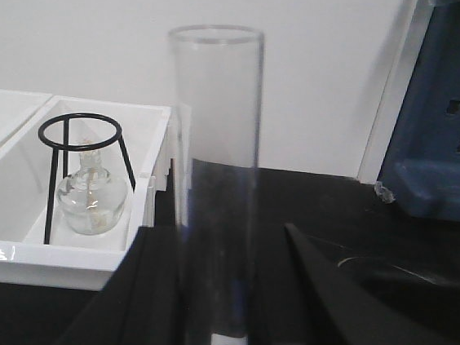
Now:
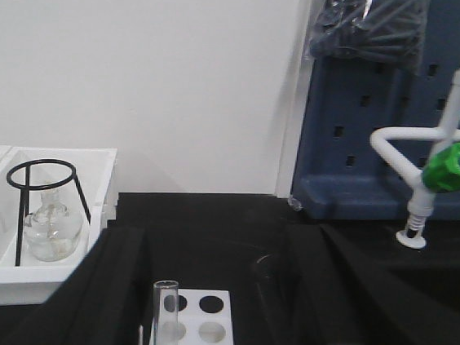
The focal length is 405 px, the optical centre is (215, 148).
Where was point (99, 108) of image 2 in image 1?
[155, 58]
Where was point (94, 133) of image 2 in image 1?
[147, 88]
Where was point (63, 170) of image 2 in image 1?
[107, 128]
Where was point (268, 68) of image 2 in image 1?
[370, 17]
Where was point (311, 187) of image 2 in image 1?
[409, 176]
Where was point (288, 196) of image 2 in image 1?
[374, 182]
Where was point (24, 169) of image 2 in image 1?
[61, 123]
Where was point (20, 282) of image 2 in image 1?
[45, 264]
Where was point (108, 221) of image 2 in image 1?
[157, 192]
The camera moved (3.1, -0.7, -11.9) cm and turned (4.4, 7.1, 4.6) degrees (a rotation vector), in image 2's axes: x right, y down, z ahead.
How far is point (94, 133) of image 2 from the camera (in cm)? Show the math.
Match in image 1: (147, 88)
Lens distortion: small
Corrected for the turn = (147, 88) rotated by (-4.4, -7.1, -4.6) degrees = (91, 126)
Disparity in y = 126 − 133 = -7 px, too small to triangulate
Depth ≈ 69.3 cm
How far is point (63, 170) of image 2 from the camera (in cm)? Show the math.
Match in image 1: (107, 128)
Lens distortion: small
Corrected for the turn = (107, 128) rotated by (-4.4, -7.1, -4.6) degrees = (51, 170)
Disparity in x = 51 − 63 = -12 px
Pixels from centre = 51 − 215 = -164 px
Depth = (focal length × move right − pixels from centre × move ahead) ÷ disparity = (405 × 3.1 − (-164) × (-11.9)) ÷ (-12) = (1255.5 − 1951.6) ÷ (-12) = -696.1 ÷ (-12) = 58.0 cm
